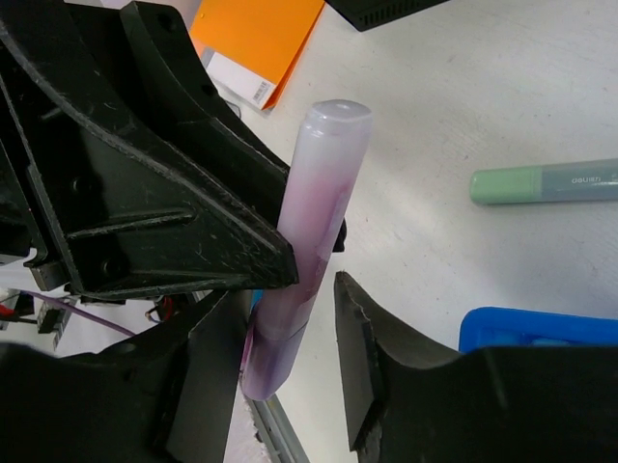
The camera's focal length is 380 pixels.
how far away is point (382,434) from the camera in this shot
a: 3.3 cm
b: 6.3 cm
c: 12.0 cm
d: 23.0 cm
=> b
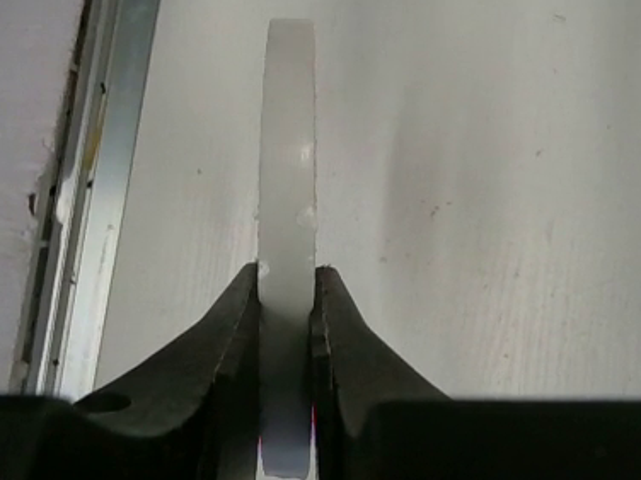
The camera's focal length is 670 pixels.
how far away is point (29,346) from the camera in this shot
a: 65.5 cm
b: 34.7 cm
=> b
